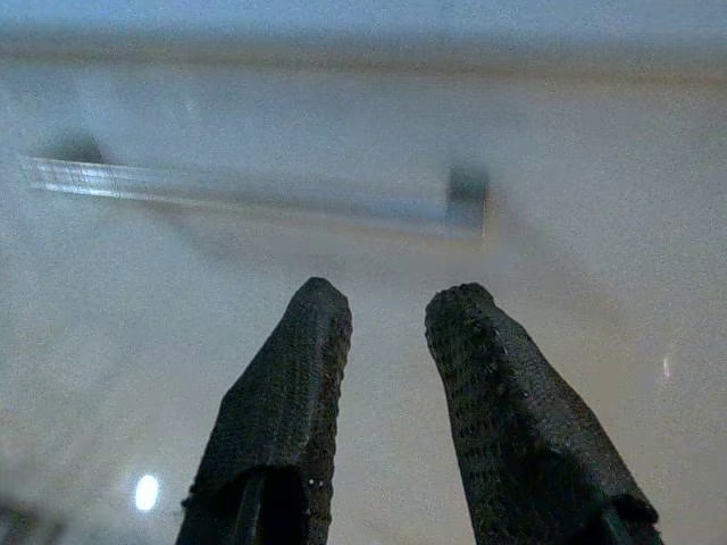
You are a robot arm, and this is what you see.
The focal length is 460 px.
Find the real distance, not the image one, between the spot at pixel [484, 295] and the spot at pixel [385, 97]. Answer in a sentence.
As the crow flies, the spot at pixel [484, 295] to the spot at pixel [385, 97] is 3.6 in.

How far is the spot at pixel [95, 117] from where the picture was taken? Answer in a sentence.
From the lens, the spot at pixel [95, 117] is about 7.7 in away.

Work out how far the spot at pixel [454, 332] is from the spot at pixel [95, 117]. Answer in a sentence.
From the spot at pixel [454, 332] to the spot at pixel [95, 117] it is 7.4 in.

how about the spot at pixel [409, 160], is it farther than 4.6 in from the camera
yes

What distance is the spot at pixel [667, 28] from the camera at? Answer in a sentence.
Relative to the camera, the spot at pixel [667, 28] sits at a depth of 4.7 in.

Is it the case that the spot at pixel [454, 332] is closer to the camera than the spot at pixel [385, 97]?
yes

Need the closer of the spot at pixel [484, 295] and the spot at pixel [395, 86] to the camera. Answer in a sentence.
Checking the spot at pixel [484, 295] against the spot at pixel [395, 86], the one with less depth is the spot at pixel [484, 295].

